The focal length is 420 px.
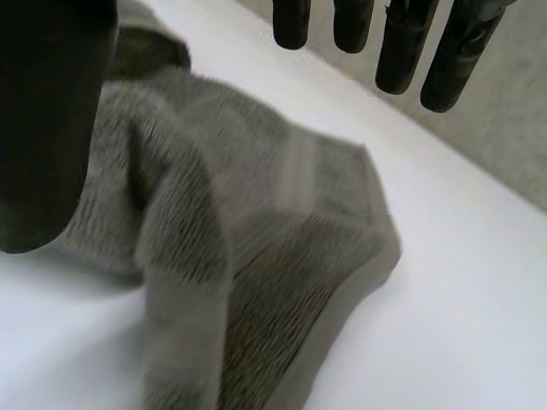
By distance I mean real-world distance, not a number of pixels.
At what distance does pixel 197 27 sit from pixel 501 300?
518 millimetres

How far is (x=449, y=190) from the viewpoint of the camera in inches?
20.33

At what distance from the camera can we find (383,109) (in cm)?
66.8

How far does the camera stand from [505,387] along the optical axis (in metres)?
0.29

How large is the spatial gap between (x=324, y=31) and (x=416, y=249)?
51.8cm

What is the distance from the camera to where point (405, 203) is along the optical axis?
44.0 centimetres

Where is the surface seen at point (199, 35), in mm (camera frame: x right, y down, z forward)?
(-103, -238, 575)

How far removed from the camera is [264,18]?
0.82 meters

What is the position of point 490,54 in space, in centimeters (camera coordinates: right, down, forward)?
(31.5, -21.9, 59.4)

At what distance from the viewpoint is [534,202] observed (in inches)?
23.65

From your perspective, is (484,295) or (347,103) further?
(347,103)

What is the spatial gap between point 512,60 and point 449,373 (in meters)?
0.49

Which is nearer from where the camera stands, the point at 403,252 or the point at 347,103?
the point at 403,252

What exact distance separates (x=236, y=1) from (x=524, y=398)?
2.738 ft

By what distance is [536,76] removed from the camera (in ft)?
1.85

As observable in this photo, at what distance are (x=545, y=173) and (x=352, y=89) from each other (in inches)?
12.32

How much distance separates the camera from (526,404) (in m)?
0.29

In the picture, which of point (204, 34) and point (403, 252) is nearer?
point (403, 252)

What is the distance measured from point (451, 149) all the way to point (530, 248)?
221 mm

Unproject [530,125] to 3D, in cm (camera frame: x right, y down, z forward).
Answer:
(36.5, -11.2, 58.3)

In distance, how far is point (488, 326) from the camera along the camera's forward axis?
0.34 meters
